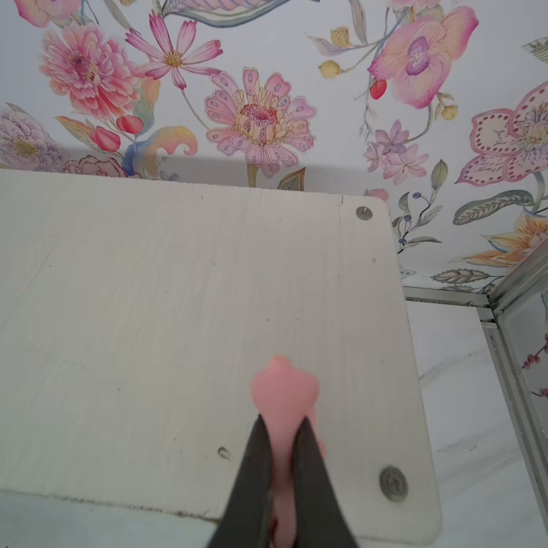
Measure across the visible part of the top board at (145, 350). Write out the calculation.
Real size ~ 20.0 cm
Opposite edges: (133, 508), (159, 181)
Apparent size = sqrt((159 - 133)**2 + (508 - 181)**2) = 328 px
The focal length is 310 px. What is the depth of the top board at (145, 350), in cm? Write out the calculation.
Depth = focal length * real size / apparent size = 310 * 20.0 / 328 = 18.9 cm
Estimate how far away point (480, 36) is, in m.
0.315
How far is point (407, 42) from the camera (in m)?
0.326
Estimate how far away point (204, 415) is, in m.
0.151
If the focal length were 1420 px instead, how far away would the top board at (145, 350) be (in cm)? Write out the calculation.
Depth = focal length * real size / apparent size = 1420 * 20.0 / 328 = 86.6 cm
